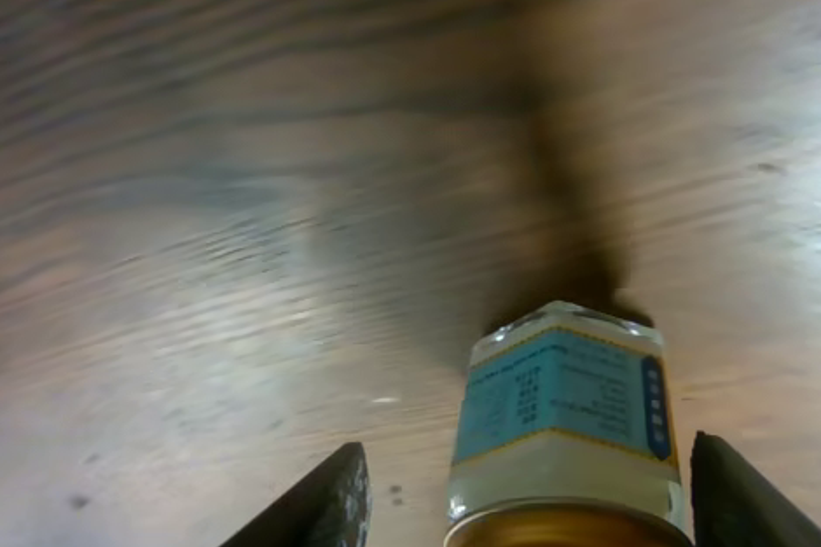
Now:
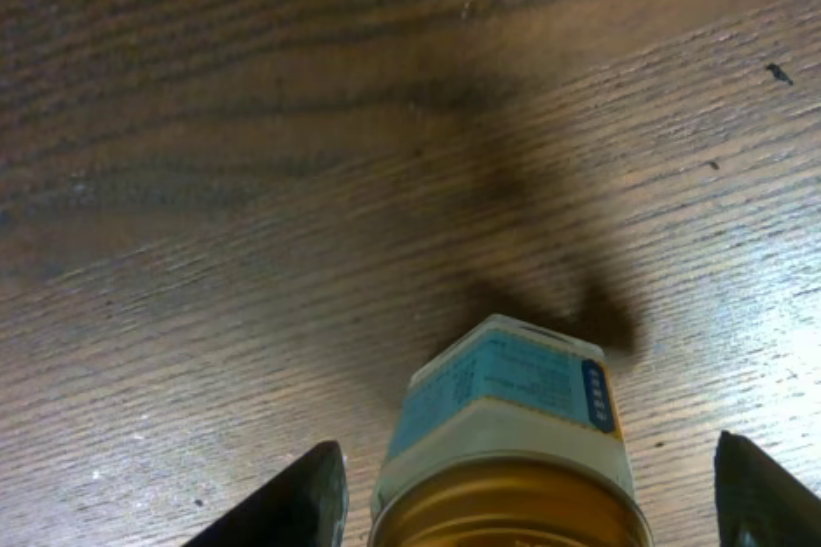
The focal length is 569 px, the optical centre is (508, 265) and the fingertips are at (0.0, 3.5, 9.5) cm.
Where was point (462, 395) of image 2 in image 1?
[527, 414]
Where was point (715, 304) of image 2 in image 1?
[762, 292]
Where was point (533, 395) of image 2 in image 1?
[594, 419]
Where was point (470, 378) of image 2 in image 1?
[534, 392]
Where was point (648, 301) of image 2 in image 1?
[703, 287]
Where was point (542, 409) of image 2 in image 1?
[603, 439]
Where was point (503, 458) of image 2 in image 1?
[563, 505]
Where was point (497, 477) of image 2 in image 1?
[556, 526]
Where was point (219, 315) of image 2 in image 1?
[267, 293]
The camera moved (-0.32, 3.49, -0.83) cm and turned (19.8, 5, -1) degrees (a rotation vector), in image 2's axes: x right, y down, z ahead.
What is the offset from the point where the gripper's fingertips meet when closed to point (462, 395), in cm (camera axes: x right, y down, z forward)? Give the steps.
In image 1: (527, 414)
Lens distortion: small
Corrected for the turn = (527, 414) rotated by (-19.8, -5, 1) degrees = (471, 656)
Disparity in y = 656 − 395 = 261 px
Pixels from centre = 656 − 265 = 391 px
Depth = (focal length × move down − pixels from centre × move ahead) / disparity = (569 × 3.49 − 391 × (-0.83)) / 261 = (1985.81 − (-324.53)) / 261 = 2310.34 / 261 = 8.9 cm
Right of the camera = (x − centre x) × depth / focal length = (462 − 508) × 8.9 / 569 = -0.7 cm
Down from the camera = (y − centre y) × depth / focal length = (395 − 265) × 8.9 / 569 = 2.0 cm
Offset = (right, down, depth) − fingertips = (-0.7, 2.0, 8.9) − (0.0, 3.5, 9.5) = (-0.7, -1.5, -0.6) cm
Is that point where the fingertips would close? maybe
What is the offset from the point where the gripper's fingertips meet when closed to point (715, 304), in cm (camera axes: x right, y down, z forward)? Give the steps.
In image 1: (762, 292)
Lens distortion: small
Corrected for the turn = (762, 292) rotated by (-19.8, -5, 1) degrees = (720, 501)
Disparity in y = 501 − 304 = 197 px
Pixels from centre = 501 − 265 = 236 px
Depth = (focal length × move down − pixels from centre × move ahead) / disparity = (569 × 3.49 − 236 × (-0.83)) / 197 = (1985.81 − (-195.88)) / 197 = 2181.69 / 197 = 11.1 cm
Right of the camera = (x − centre x) × depth / focal length = (715 − 508) × 11.1 / 569 = 4.0 cm
Down from the camera = (y − centre y) × depth / focal length = (304 − 265) × 11.1 / 569 = 0.8 cm
Offset = (right, down, depth) − fingertips = (4.0, 0.8, 11.1) − (0.0, 3.5, 9.5) = (4.0, -2.7, 1.6) cm
Is that point where the fingertips would close? no
